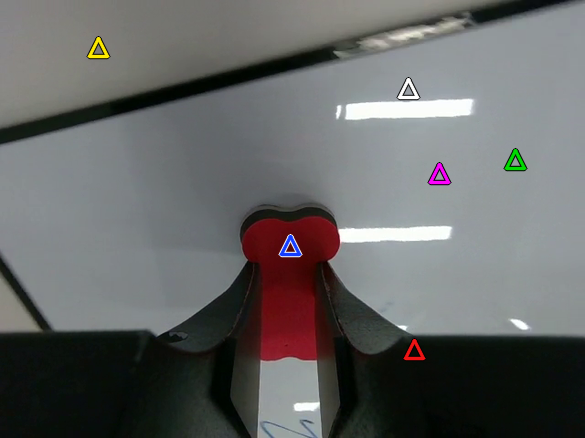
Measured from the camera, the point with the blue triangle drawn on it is 136 mm away.
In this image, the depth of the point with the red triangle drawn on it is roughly 34 mm.
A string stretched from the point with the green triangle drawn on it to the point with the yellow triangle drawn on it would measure 157 mm.
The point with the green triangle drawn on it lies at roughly 137 mm from the camera.
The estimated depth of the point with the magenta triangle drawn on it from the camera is 140 mm.
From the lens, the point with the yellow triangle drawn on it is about 120 mm away.
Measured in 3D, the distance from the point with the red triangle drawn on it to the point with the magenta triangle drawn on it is 120 mm.
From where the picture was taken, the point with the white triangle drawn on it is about 125 mm away.
